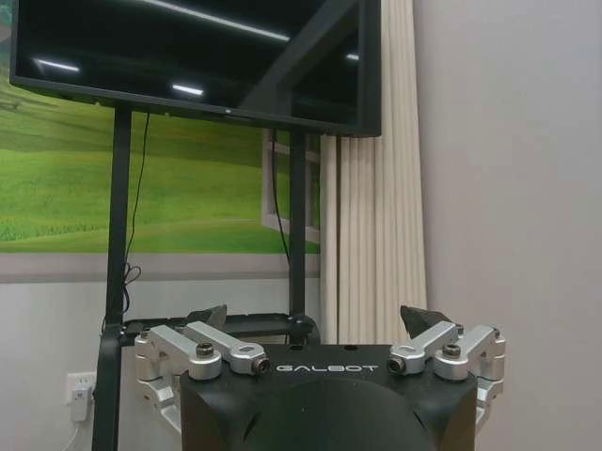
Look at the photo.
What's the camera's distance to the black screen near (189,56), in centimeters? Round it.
94 centimeters
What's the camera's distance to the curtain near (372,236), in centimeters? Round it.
121 centimeters
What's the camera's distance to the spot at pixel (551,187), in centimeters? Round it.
90 centimeters
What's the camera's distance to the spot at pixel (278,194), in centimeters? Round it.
125 centimeters
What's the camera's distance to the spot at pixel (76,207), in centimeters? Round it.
106 centimeters
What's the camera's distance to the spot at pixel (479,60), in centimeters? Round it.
110 centimeters
